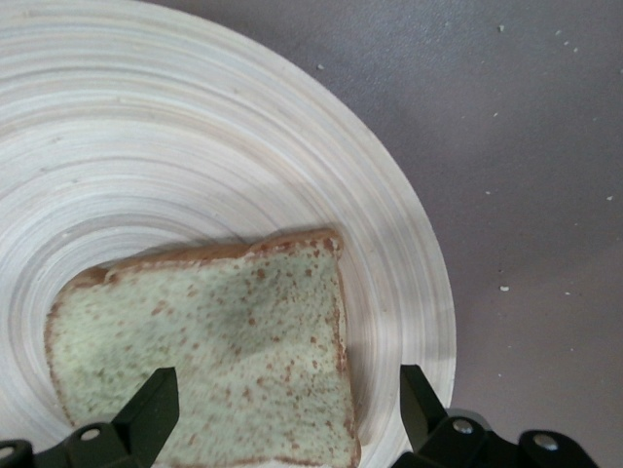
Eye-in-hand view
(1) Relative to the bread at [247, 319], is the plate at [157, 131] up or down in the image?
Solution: up
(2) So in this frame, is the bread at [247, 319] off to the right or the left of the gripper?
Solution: left
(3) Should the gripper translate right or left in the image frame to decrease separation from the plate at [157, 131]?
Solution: left
